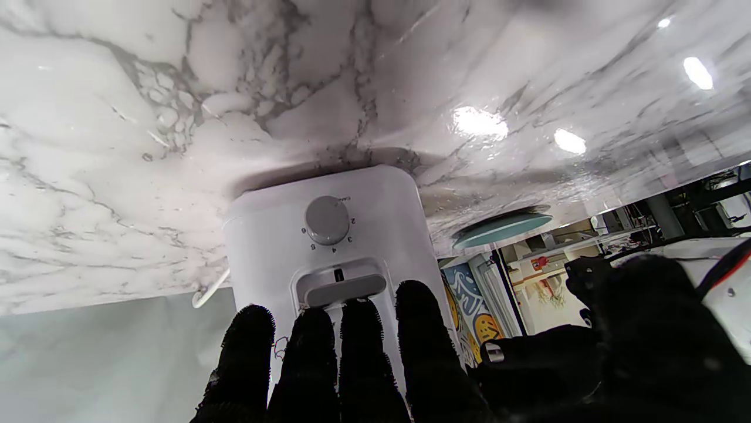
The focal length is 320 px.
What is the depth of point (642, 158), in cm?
41.4
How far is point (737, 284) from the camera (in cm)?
25.6
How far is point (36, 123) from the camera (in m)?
0.126
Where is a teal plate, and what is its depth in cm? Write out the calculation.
Position in the image: (509, 227)
Endpoints: (455, 243), (546, 215)
Apparent size = √((546 − 455)² + (243 − 215)²) = 95 px
Actual size ≈ 15.4 cm
Depth = focal length × actual size ÷ apparent size = 320 × 15.4 ÷ 95 = 51.9 cm
